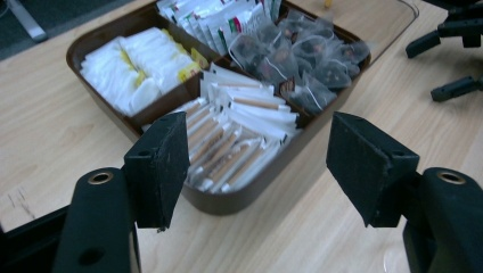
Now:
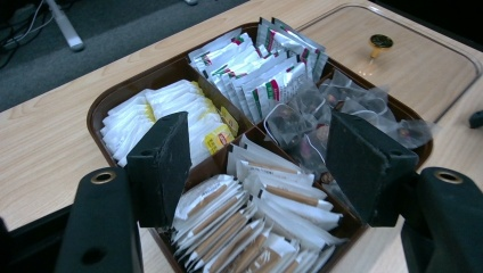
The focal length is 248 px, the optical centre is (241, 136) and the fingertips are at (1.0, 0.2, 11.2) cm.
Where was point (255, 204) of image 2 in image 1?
[226, 112]
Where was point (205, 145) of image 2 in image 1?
[179, 79]
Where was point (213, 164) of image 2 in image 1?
[188, 94]
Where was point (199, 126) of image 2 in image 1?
[173, 64]
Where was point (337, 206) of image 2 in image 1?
[294, 108]
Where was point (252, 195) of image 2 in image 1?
[222, 106]
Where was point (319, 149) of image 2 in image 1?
[278, 68]
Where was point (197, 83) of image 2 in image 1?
[168, 31]
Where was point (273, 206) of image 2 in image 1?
[241, 112]
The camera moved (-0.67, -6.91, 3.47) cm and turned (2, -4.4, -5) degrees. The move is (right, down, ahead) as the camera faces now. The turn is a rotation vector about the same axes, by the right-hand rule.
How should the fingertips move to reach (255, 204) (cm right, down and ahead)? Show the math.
Match in image 1: (226, 112)
Lens distortion: small
With the camera's turn undone = (226, 112) rotated by (-2, 4.4, 5) degrees = (247, 120)
Disparity in y = 120 - 204 = -84 px
Pixels from centre = 120 - 136 = -16 px
Depth = (focal length · move down - pixels from centre · move ahead) / disparity = (248 · (-6.91) - (-16) · 3.47) / (-84) = (-1713.68 - (-55.52)) / (-84) = -1658.16 / (-84) = 19.7 cm
Right of the camera = (x - centre x) · depth / focal length = (255 - 241) · 19.7 / 248 = 1.1 cm
Down from the camera = (y - centre y) · depth / focal length = (204 - 136) · 19.7 / 248 = 5.4 cm
Offset = (right, down, depth) - fingertips = (1.1, 5.4, 19.7) - (1.0, 0.2, 11.2) = (0.1, 5.2, 8.5) cm
If I closed now, would that point be between the fingertips? no
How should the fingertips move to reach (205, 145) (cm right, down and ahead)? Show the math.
Match in image 1: (179, 79)
Lens distortion: small
With the camera's turn undone = (179, 79) rotated by (-2, 4.4, 5) degrees = (204, 85)
Disparity in y = 85 - 145 = -60 px
Pixels from centre = 85 - 136 = -51 px
Depth = (focal length · move down - pixels from centre · move ahead) / disparity = (248 · (-6.91) - (-51) · 3.47) / (-60) = (-1713.68 - (-176.97)) / (-60) = -1536.71 / (-60) = 25.6 cm
Right of the camera = (x - centre x) · depth / focal length = (205 - 241) · 25.6 / 248 = -3.7 cm
Down from the camera = (y - centre y) · depth / focal length = (145 - 136) · 25.6 / 248 = 0.9 cm
Offset = (right, down, depth) - fingertips = (-3.7, 0.9, 25.6) - (1.0, 0.2, 11.2) = (-4.7, 0.7, 14.4) cm
If I closed now, would that point be between the fingertips? no
